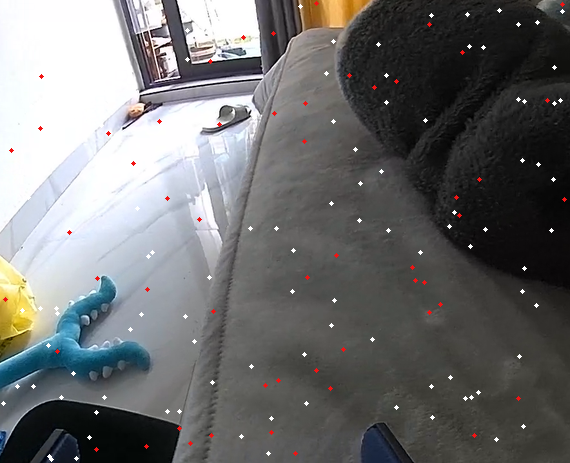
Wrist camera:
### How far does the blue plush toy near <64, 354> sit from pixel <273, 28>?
Approximately 154.3 centimeters

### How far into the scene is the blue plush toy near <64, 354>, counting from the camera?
Approximately 66.3 centimeters

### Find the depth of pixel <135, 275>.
Approximately 90.1 centimeters

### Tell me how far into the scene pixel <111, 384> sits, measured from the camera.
Approximately 65.4 centimeters

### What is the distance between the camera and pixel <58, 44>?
Approximately 129.7 centimeters

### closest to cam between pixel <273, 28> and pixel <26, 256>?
Pixel <26, 256>

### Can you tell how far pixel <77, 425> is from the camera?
Approximately 31.8 centimeters

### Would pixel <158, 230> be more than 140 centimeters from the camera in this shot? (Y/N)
N

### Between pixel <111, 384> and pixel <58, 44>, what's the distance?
Approximately 137.9 centimeters

